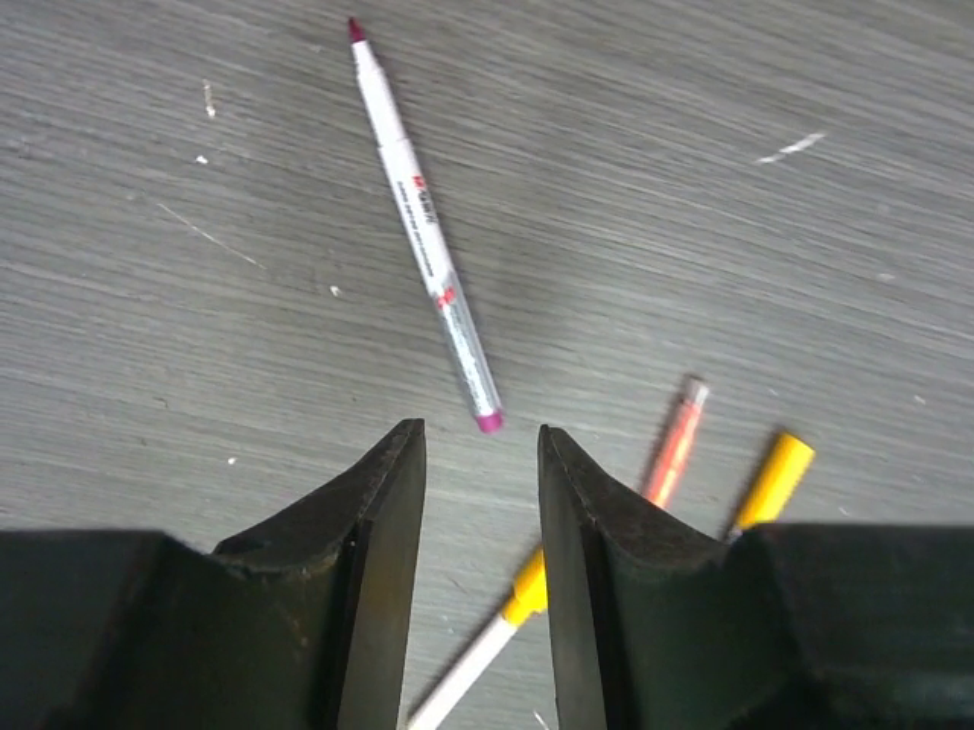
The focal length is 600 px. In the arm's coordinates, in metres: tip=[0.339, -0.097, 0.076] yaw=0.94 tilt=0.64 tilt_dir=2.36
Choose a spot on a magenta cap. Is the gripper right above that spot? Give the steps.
Magenta cap: at (492, 422)
Going straight down, the gripper lands at: (462, 375)
Error right in the picture ≈ 0.011 m
Error up in the picture ≈ -0.017 m
Picture right, in the arm's axes = (cos(yaw), sin(yaw)) = (cos(0.94), sin(0.94)) = (0.590, 0.808)
Picture up, in the arm's axes = (-sin(yaw), cos(yaw)) = (-0.808, 0.590)
Move = error right × picture right + error up × picture up = 0.011 × (0.590, 0.808) + (-0.017) × (-0.808, 0.590) = (0.020, -0.001) m
New position = tip + move = (0.339, -0.097) + (0.020, -0.001) = (0.359, -0.098) m
Length of the move = √(0.020² + (-0.001)²) = 0.02002 m
Lined up (within 0.02 m)? 0.02002 ≥ 0.02, so no
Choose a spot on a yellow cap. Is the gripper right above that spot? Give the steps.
Yellow cap: at (789, 460)
Going straight down, the gripper lands at: (462, 375)
Error right in the picture ≈ 0.122 m
Error up in the picture ≈ -0.033 m
Picture right, in the arm's axes = (cos(yaw), sin(yaw)) = (cos(0.94), sin(0.94)) = (0.590, 0.808)
Picture up, in the arm's axes = (-sin(yaw), cos(yaw)) = (-0.808, 0.590)
Move = error right × picture right + error up × picture up = 0.122 × (0.590, 0.808) + (-0.033) × (-0.808, 0.590) = (0.099, 0.079) m
New position = tip + move = (0.339, -0.097) + (0.099, 0.079) = (0.438, -0.018) m
Length of the move = √(0.099² + 0.079²) = 0.127 m
Lined up (within 0.02 m)? 0.127 ≥ 0.02, so no
